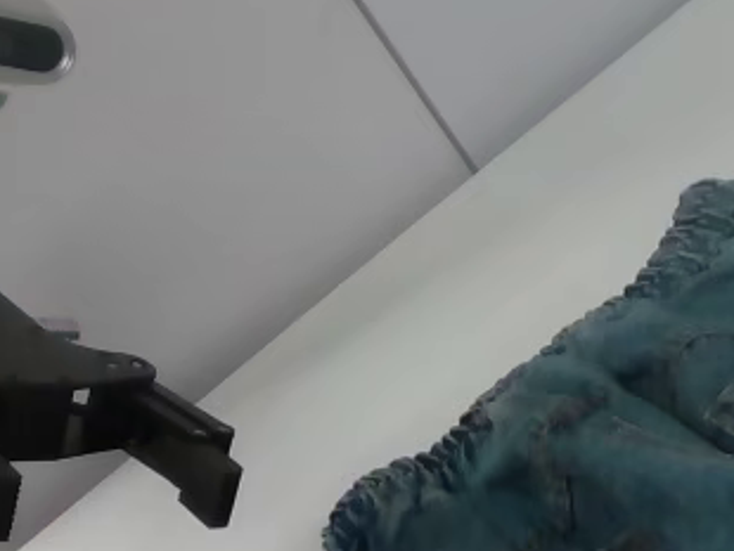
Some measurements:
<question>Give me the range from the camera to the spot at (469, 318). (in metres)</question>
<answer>0.702 metres.</answer>
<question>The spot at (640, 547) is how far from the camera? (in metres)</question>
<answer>0.428 metres from the camera.</answer>
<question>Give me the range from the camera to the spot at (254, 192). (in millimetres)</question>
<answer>The spot at (254, 192) sits about 852 millimetres away.</answer>
